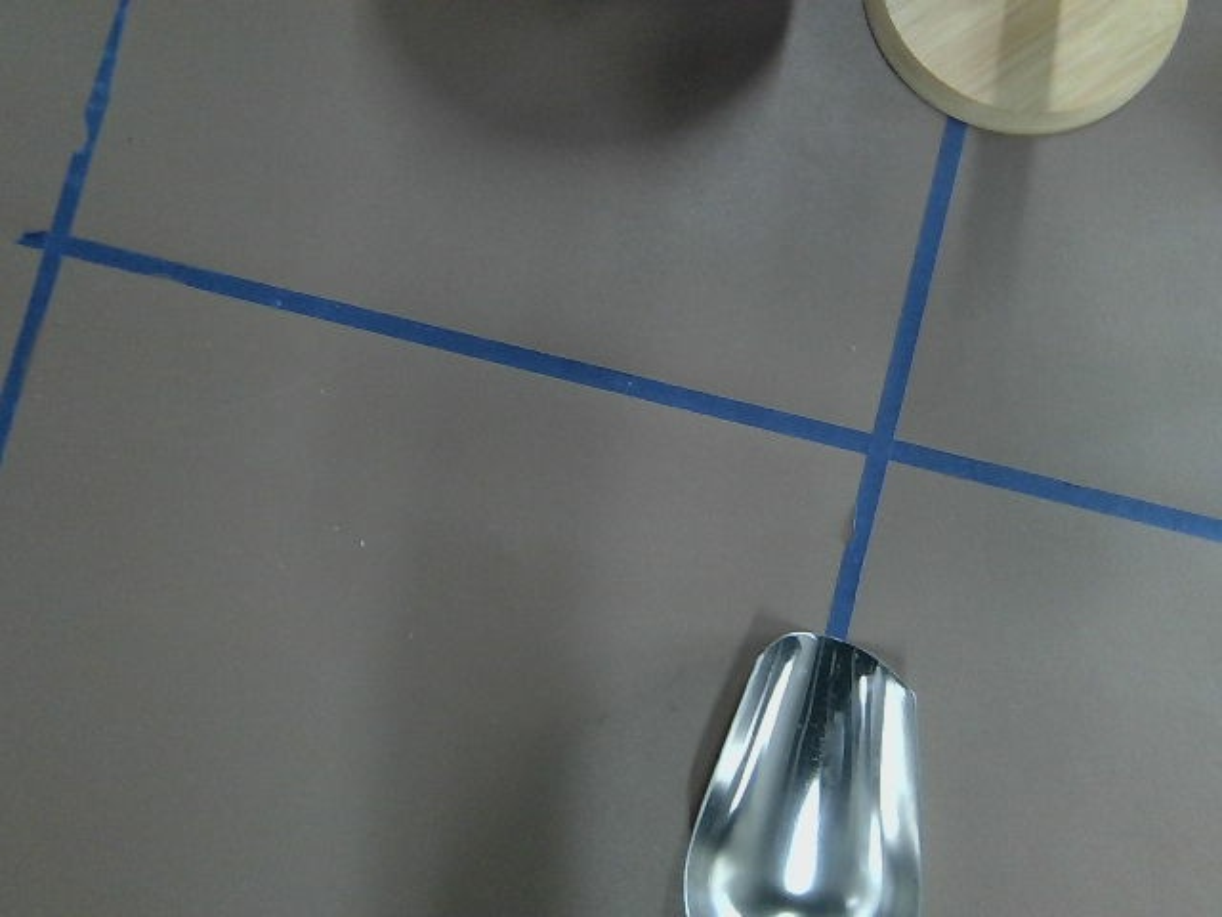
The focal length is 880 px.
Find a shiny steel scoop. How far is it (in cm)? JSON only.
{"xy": [804, 831], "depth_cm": 37.2}
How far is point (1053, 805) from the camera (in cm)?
39.4
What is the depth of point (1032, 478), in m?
0.404
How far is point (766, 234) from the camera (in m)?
0.414
